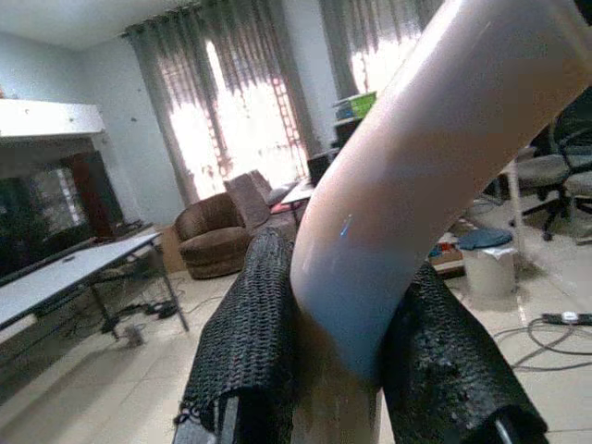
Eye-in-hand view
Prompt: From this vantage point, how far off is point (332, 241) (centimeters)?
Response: 6.1 cm

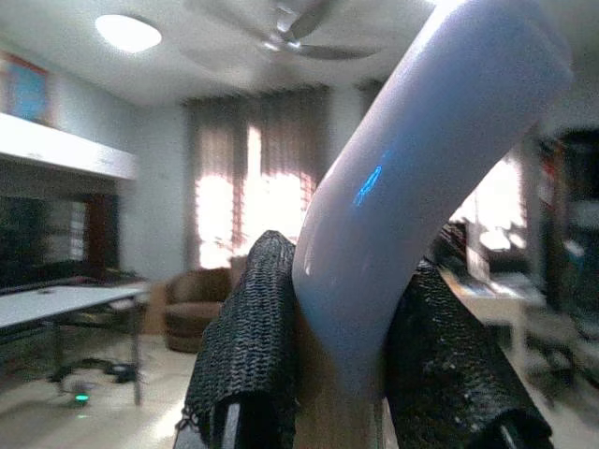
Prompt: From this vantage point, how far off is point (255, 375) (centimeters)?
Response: 5.2 cm

